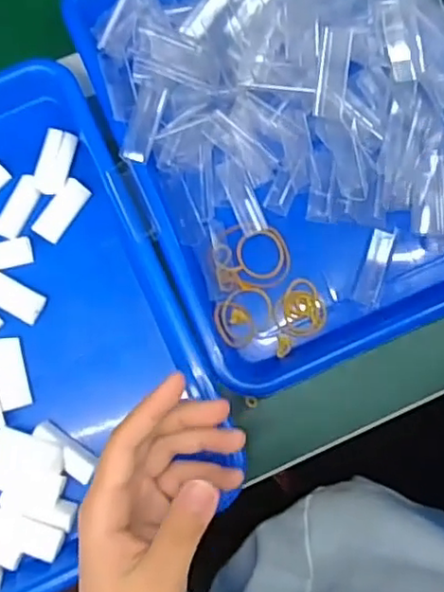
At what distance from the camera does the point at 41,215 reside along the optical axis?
1.404 feet

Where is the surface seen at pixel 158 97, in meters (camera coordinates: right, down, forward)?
(-0.045, -0.140, 0.412)

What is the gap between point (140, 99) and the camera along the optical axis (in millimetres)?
407

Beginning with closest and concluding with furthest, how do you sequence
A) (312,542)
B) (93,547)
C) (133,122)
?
(93,547), (133,122), (312,542)

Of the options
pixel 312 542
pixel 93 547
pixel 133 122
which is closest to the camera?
pixel 93 547

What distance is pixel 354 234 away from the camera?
42.2 cm

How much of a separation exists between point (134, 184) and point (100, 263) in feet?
0.20

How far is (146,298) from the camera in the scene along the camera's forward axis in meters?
0.41

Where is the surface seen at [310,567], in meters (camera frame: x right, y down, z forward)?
(0.060, 0.183, 0.444)

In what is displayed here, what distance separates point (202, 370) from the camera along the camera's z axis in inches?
15.59

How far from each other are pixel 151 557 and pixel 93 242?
0.21 metres

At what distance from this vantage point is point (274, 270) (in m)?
0.42

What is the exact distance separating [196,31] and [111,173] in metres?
0.11

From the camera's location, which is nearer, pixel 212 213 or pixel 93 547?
pixel 93 547

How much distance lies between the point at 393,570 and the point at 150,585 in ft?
0.51

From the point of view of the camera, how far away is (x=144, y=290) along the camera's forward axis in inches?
16.30

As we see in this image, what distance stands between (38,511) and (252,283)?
0.642 feet

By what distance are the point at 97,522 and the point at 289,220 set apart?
0.23 m

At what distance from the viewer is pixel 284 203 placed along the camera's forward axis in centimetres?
42.5

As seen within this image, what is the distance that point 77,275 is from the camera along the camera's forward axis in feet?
1.39

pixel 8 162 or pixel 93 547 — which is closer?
pixel 93 547

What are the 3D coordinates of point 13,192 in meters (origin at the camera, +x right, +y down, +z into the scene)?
(-0.149, -0.076, 0.427)
